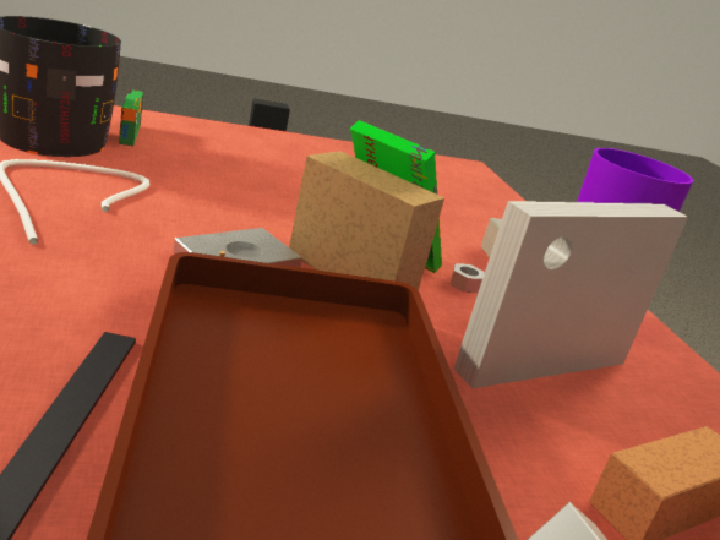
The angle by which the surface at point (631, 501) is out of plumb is 0°.
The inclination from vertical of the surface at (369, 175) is 90°.
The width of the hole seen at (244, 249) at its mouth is 2.8 cm.
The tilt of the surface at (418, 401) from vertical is 90°.
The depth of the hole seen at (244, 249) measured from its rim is 0.4 cm.
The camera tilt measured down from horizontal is 25°.
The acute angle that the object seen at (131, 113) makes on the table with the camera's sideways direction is 79°.
